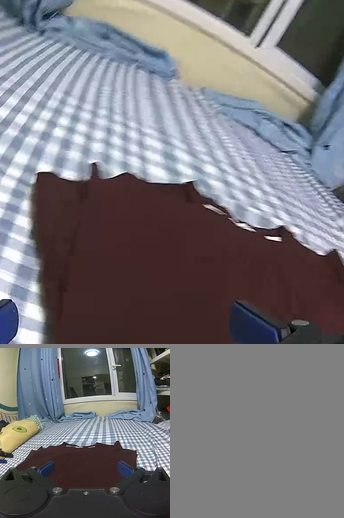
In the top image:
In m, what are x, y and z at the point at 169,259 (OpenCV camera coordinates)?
(-0.002, 0.088, 0.326)

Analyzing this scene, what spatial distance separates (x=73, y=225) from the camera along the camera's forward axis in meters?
0.287

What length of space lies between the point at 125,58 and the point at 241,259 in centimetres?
87.5

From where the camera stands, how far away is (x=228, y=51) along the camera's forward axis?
1.310 m

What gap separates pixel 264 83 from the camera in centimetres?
139.4

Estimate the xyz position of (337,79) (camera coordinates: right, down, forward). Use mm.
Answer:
(720, -418, 1264)

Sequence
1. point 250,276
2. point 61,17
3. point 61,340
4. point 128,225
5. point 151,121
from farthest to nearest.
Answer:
point 61,17
point 151,121
point 250,276
point 128,225
point 61,340

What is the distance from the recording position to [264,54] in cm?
134.8

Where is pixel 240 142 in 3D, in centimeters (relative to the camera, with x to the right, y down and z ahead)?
(20.1, -9.0, 96.2)

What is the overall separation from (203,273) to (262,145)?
85.3 centimetres

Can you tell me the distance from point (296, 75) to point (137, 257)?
1402 millimetres

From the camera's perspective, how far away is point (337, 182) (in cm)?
124.3

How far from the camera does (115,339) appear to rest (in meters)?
0.208

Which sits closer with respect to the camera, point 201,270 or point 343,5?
point 201,270

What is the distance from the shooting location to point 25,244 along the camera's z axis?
0.257 m

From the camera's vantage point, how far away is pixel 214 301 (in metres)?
0.312

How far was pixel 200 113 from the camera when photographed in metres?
1.004

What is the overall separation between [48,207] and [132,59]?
3.015 feet

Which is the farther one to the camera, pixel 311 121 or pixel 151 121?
pixel 311 121

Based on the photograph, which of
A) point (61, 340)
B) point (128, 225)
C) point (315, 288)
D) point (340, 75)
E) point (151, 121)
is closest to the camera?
point (61, 340)

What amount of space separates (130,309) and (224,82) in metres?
1.260

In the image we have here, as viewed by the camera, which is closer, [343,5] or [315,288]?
[315,288]

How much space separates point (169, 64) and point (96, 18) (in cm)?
33.3
